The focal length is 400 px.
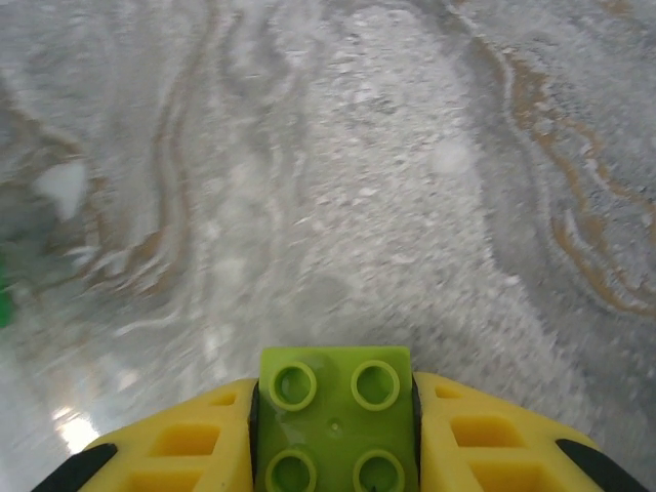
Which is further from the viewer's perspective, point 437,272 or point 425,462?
point 437,272

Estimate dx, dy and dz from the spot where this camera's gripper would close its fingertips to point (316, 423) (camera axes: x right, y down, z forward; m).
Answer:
(-0.004, -0.001, -0.017)

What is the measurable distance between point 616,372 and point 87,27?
8.26 inches

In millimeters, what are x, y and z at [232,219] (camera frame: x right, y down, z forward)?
(-30, -8, 123)

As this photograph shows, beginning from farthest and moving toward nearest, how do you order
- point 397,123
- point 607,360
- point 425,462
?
point 397,123 → point 607,360 → point 425,462

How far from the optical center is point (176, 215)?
0.412 ft

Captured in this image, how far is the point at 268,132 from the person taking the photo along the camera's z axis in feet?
0.43

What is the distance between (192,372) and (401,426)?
63 millimetres

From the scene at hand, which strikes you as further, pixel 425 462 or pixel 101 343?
pixel 101 343

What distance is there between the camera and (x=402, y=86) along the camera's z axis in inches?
5.06

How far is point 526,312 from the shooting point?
0.10m

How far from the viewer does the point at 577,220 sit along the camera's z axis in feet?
0.36

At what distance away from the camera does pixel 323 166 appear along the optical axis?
124 mm

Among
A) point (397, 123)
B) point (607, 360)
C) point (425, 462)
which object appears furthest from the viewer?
point (397, 123)

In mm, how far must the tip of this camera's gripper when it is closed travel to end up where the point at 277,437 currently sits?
20

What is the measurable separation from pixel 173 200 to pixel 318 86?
60 millimetres

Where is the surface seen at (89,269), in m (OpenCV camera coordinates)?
(-0.075, 0.007, 0.124)

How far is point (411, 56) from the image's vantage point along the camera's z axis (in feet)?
0.43

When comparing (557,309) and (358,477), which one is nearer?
(358,477)

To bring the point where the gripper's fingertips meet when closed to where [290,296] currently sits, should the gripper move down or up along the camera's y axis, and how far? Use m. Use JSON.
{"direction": "up", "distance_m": 0.021}

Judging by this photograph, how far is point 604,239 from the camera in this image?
0.351 feet

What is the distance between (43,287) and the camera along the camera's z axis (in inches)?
4.91

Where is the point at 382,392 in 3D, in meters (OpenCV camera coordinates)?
(0.010, 0.029, 0.078)

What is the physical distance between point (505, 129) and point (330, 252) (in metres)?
0.06

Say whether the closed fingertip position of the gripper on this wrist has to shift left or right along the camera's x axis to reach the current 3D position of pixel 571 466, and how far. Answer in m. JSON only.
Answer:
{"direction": "right", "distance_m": 0.033}

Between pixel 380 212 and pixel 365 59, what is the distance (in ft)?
0.18
